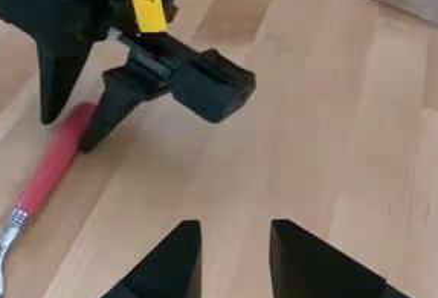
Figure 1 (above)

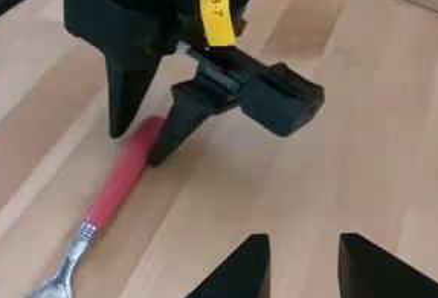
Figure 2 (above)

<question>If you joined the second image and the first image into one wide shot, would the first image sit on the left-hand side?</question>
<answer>No.</answer>
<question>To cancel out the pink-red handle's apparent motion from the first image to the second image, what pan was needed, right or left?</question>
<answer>Right.</answer>
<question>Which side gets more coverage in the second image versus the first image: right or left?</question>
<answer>Left.</answer>
